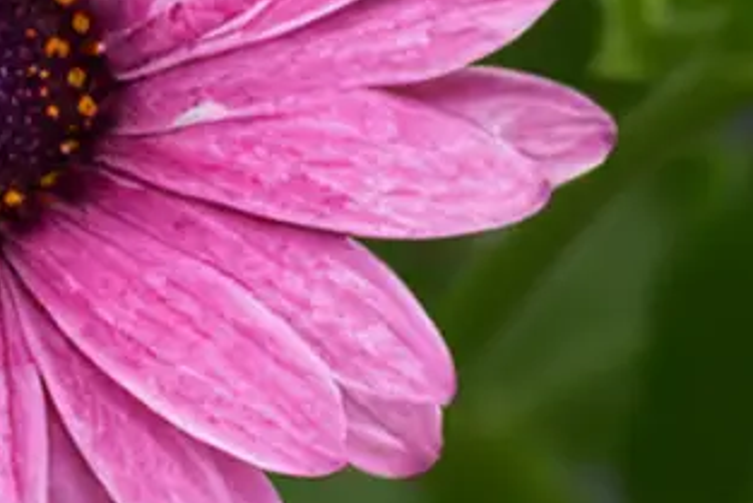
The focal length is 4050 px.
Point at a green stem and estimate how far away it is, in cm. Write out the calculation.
Position in the image: (585, 203)
Endpoints: (446, 335), (727, 63)
Span in pixels = √((727 − 446)² + (335 − 63)²) = 391 px
True span ≈ 2.0 cm
Distance from the camera = focal length × true span ÷ span in pixels = 4050 × 2.0 ÷ 391 = 20.7 cm
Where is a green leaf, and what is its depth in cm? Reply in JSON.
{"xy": [713, 405], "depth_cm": 24.7}
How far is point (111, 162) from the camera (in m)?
0.20
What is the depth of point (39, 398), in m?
0.18
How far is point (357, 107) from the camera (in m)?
0.18
